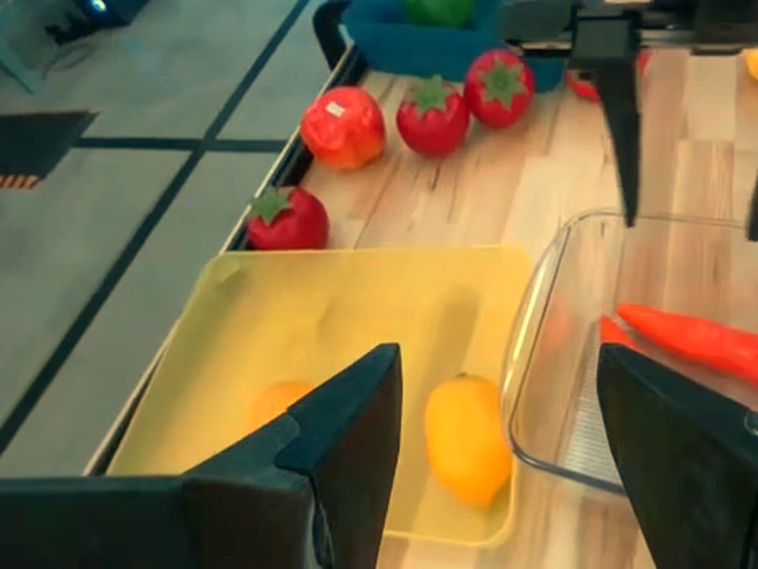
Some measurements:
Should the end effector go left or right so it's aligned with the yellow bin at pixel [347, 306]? left
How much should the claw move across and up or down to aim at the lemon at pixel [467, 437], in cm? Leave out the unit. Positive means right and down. (-0.1, +13.7)
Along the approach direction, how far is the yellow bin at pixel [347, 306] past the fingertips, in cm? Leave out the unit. 30.9
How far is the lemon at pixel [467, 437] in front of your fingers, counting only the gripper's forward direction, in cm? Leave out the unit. 16.1
